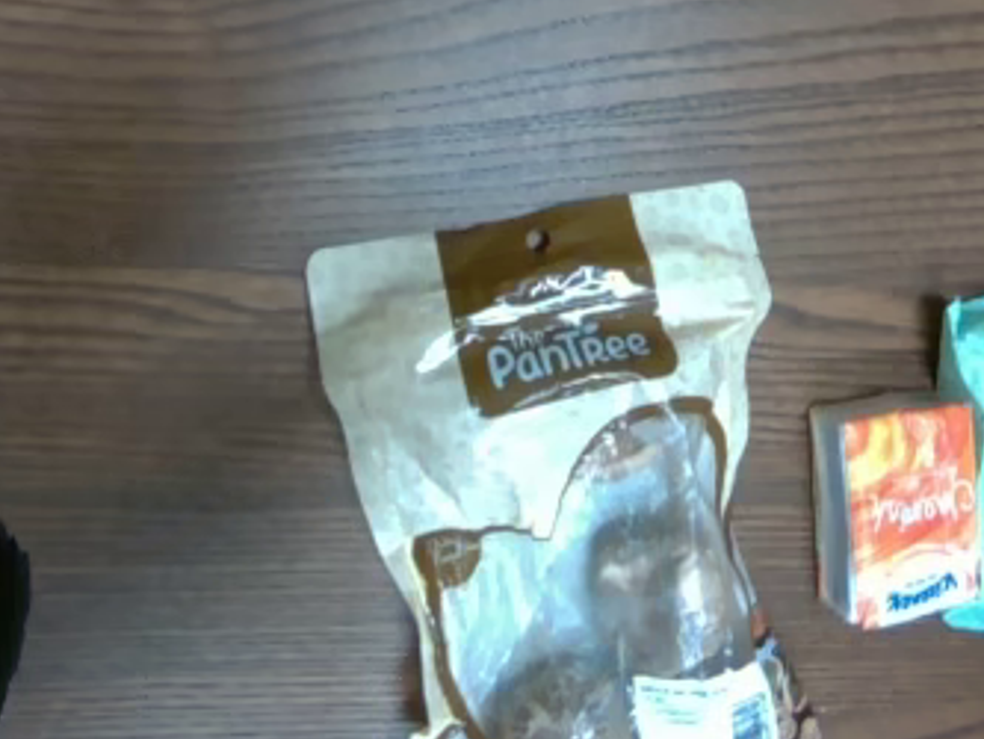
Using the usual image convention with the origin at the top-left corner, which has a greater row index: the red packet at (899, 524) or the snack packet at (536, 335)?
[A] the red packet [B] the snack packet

[A] the red packet

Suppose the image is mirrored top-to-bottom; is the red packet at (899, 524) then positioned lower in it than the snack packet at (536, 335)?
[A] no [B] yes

[A] no

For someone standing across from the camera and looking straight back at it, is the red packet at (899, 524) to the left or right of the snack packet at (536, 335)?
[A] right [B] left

[B] left

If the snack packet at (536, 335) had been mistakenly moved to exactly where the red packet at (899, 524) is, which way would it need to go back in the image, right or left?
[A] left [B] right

[A] left

